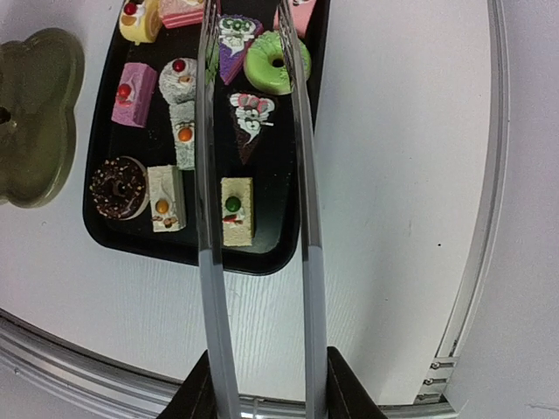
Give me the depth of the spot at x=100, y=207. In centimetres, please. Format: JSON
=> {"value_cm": 28.4}
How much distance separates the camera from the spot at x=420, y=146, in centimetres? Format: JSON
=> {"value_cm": 30.3}
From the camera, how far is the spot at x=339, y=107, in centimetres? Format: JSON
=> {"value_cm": 30.1}
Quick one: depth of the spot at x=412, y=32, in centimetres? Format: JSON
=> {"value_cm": 28.9}
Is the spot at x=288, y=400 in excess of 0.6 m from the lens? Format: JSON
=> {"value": false}
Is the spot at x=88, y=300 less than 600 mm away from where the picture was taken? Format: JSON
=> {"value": true}
